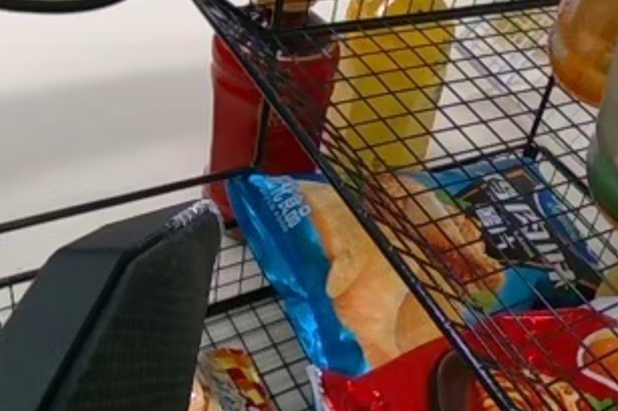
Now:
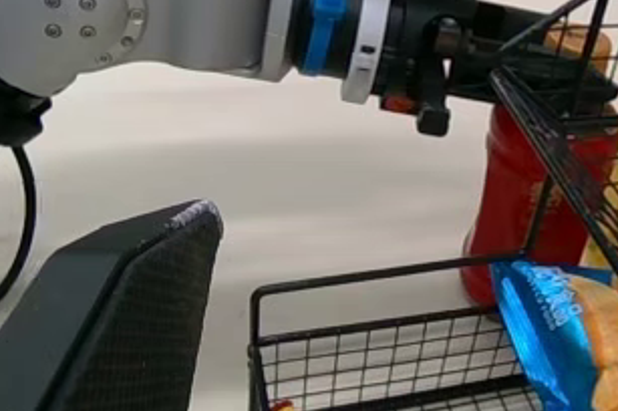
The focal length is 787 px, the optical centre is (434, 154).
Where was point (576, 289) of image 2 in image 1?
[305, 192]
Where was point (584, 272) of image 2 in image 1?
[311, 177]
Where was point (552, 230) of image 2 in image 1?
[280, 146]
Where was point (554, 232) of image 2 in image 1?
[282, 147]
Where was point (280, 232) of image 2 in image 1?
[10, 185]
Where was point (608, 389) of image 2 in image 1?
[339, 275]
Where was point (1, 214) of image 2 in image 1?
out of view
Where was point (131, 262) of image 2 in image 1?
on the gripper
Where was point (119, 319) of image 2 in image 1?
on the gripper
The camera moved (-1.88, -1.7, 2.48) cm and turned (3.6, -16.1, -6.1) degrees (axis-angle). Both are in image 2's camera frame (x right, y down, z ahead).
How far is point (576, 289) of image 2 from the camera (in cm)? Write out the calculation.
In image 1: (305, 192)
Lens distortion: small
Without the rotation = (305, 192) rotated by (-3.6, 16.1, 6.1) degrees = (521, 239)
Parallax in x = 521 - 576 = -55 px
Pixels from centre = 521 - 434 = 87 px
Depth = (focal length * move right - pixels from centre * move ahead) / parallax = (787 * (-1.88) - 87 * 2.48) / (-55) = (-1479.56 - 215.76) / (-55) = -1695.32 / (-55) = 30.8 cm
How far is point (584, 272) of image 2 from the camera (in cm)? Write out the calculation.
In image 1: (311, 177)
Lens distortion: small
Without the rotation = (311, 177) rotated by (-3.6, 16.1, 6.1) degrees = (529, 225)
Parallax in x = 529 - 584 = -55 px
Pixels from centre = 529 - 434 = 95 px
Depth = (focal length * move right - pixels from centre * move ahead) / parallax = (787 * (-1.88) - 95 * 2.48) / (-55) = (-1479.56 - 235.6) / (-55) = -1715.16 / (-55) = 31.2 cm
